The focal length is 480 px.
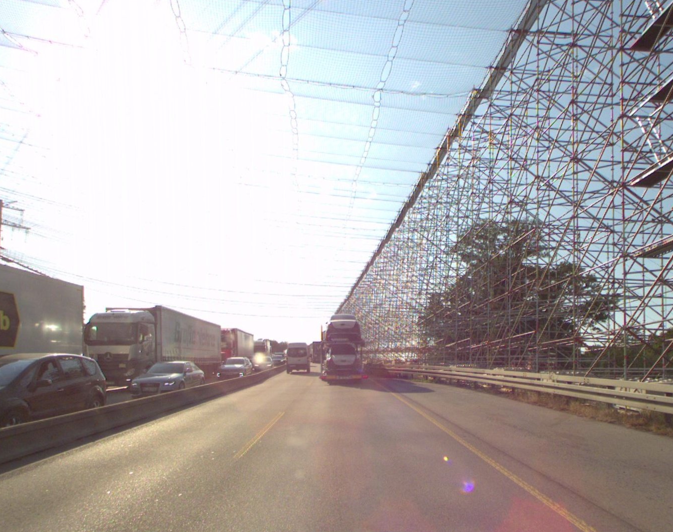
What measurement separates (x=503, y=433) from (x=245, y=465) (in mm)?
5052

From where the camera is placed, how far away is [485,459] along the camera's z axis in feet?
21.2

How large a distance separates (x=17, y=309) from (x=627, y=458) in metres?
14.5

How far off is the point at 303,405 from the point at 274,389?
787 cm

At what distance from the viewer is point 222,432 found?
30.4ft

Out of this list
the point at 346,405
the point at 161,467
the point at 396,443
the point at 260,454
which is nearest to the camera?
the point at 161,467

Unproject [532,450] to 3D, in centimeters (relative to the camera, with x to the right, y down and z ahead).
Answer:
(304, 281, 714)

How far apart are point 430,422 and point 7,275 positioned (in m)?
11.5

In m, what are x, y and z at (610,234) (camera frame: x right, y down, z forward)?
(10.79, -1.14, 19.47)

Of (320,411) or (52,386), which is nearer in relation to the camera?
(52,386)

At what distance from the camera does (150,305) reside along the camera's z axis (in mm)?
23985

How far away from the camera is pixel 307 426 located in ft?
33.0

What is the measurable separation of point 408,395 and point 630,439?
10.1 meters

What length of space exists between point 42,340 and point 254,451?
32.7 feet

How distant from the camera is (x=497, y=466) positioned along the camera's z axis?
6.10m

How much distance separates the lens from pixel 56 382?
9.17 metres

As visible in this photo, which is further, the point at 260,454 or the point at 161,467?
the point at 260,454

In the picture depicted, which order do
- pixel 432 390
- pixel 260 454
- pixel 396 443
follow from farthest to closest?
pixel 432 390 > pixel 396 443 > pixel 260 454

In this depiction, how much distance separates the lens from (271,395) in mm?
18342

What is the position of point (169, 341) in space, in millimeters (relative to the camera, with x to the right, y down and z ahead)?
(-8779, 3933, 25064)

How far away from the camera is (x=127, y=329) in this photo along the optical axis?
76.2 ft

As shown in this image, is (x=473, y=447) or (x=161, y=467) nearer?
(x=161, y=467)

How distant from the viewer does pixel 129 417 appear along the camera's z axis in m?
11.0
